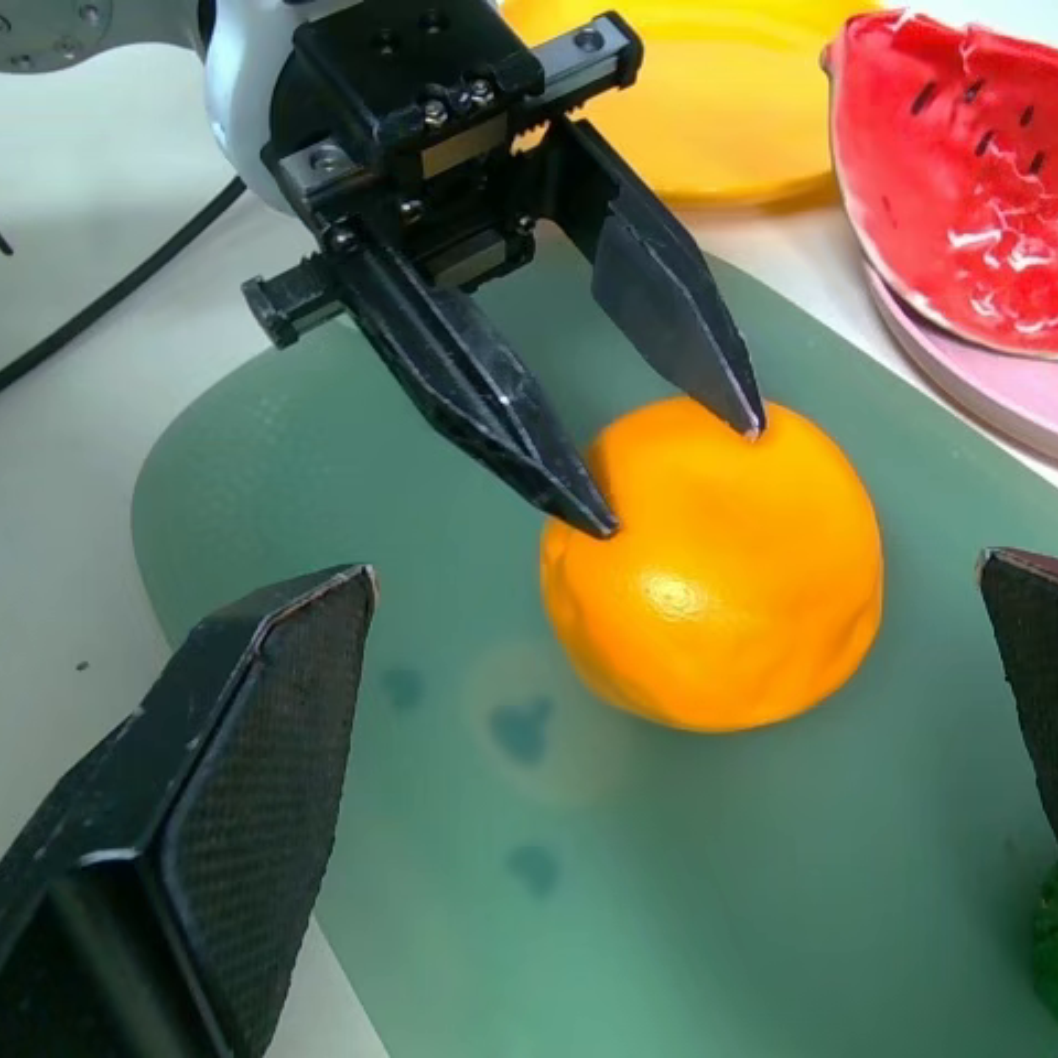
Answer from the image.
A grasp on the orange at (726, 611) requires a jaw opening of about 6.7 cm.
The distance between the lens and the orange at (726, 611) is 15.6 cm.
